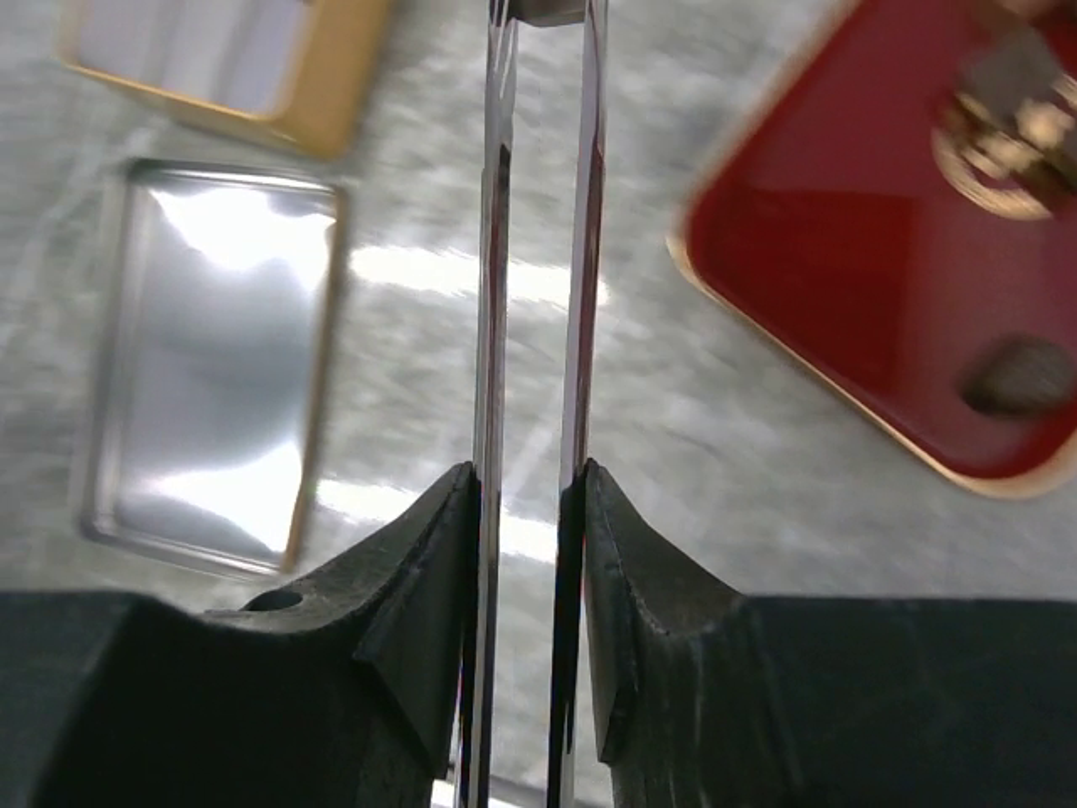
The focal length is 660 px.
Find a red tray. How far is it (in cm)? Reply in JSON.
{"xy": [880, 268], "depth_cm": 26.1}
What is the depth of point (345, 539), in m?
0.311
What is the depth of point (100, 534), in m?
0.338
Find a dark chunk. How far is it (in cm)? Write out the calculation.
Location: (1027, 379)
Endpoints: (1019, 337), (1019, 416)
Size in the image = 416 − 337 = 79 px
Real size ≈ 2.9 cm
Distance = focal length × real size ÷ size in the image = 660 × 2.9 ÷ 79 = 24.2 cm
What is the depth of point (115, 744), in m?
0.032
